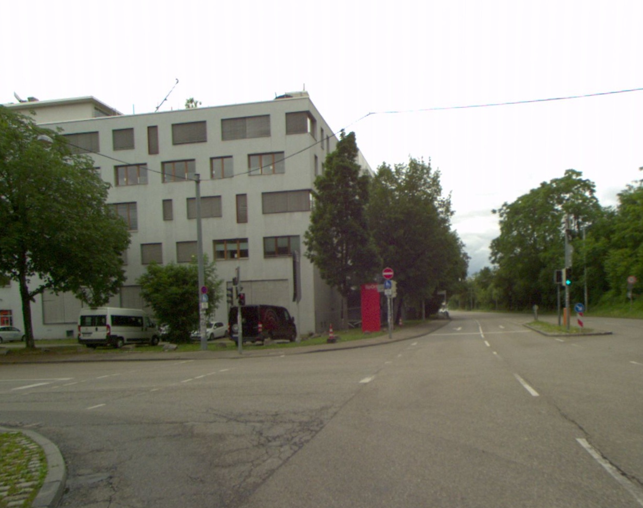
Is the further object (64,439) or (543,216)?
(543,216)

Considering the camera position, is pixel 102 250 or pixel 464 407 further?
pixel 102 250

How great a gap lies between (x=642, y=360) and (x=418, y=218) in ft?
90.6

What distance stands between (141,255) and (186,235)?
493 cm

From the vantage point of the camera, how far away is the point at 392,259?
41400 millimetres

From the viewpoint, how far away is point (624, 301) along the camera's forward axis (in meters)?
41.4

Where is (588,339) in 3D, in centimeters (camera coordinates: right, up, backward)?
(1095, -344, -1789)

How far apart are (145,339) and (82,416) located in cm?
2224

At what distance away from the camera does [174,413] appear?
9.40 m

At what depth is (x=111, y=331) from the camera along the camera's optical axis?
28362 millimetres

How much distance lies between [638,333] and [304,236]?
28169 mm

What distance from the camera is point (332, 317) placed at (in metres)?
46.4

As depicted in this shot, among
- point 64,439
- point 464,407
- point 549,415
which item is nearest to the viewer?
point 549,415

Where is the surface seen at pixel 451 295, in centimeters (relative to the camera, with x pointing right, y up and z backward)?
(2115, -669, -7373)

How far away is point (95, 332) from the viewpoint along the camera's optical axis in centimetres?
2853

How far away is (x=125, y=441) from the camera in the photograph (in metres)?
7.40

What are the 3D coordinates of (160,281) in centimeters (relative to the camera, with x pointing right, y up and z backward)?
(-925, -180, -2947)

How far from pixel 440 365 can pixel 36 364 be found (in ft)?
68.4

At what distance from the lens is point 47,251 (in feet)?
92.5

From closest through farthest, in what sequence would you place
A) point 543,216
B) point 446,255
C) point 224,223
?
1. point 446,255
2. point 224,223
3. point 543,216

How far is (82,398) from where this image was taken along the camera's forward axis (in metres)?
12.7

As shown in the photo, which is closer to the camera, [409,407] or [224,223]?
[409,407]

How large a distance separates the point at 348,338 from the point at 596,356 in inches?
646
